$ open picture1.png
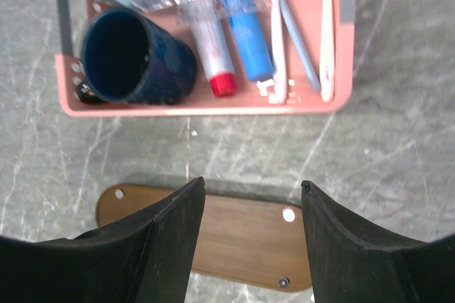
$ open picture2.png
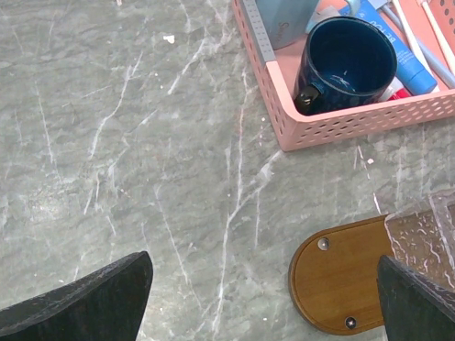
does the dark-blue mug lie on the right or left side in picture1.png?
left
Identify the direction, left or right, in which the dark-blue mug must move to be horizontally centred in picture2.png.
left
